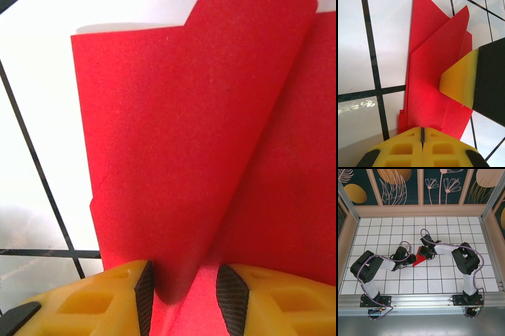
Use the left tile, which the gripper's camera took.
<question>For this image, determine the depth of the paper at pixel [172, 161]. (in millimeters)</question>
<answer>Close to 82 millimeters.</answer>
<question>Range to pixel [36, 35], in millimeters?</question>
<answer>I'd estimate 98 millimeters.</answer>
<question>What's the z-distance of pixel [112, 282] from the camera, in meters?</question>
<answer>Around 0.073 meters.</answer>
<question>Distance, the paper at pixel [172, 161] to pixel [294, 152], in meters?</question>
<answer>It's about 0.034 meters.</answer>
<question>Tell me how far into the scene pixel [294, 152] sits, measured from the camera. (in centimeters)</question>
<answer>It's 6.6 centimeters away.</answer>
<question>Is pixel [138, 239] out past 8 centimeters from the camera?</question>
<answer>Yes</answer>
